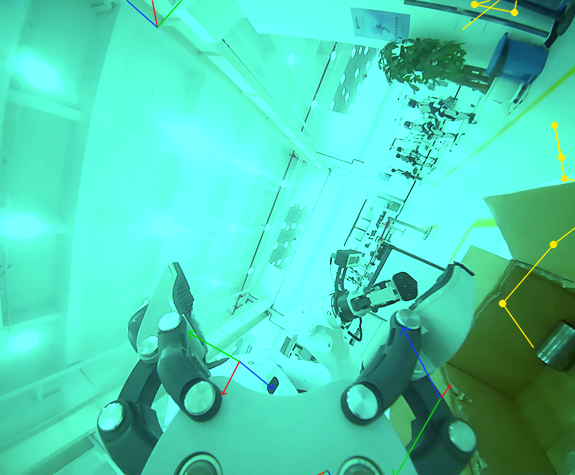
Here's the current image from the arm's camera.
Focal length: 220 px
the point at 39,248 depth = 7.9 feet
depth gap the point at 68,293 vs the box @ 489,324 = 7.8 feet
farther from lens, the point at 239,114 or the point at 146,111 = The point at 239,114
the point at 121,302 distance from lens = 11.0 feet
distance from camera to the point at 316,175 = 19.3 feet
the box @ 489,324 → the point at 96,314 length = 13.7 feet
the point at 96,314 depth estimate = 10.1 feet
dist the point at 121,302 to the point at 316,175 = 16.6 feet
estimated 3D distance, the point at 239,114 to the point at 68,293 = 12.4 feet
